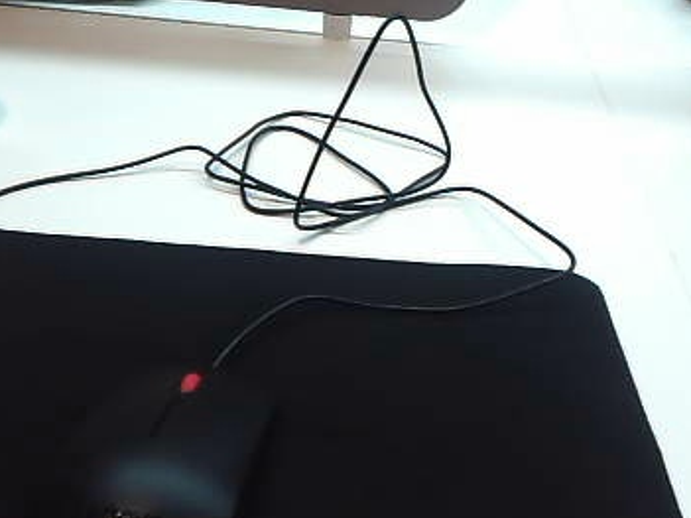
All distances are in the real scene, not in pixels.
Prompt: Point x=8, y=142 and point x=449, y=46: distance? Tell me briefly.
Response: They're about 0.36m apart.

Prompt: Could you estimate how much farther point x=432, y=54 is from the camera than point x=12, y=292? Tell me briefly.
Response: 0.31m.

Prompt: How far does the camera sit from the black mouse at x=152, y=489? Tell me briefly.
Response: It's about 0.27m away.

Prompt: More than 0.7m between the camera and point x=71, y=235? Answer yes or no.
Response: no

Prompt: distance point x=71, y=235 and point x=12, y=292
Tell me briefly.
Response: Somewhere around 0.05m.

Prompt: Distance, point x=75, y=260 to the black mouse at x=152, y=489? Tell me briefly.
Response: I'd say 0.18m.

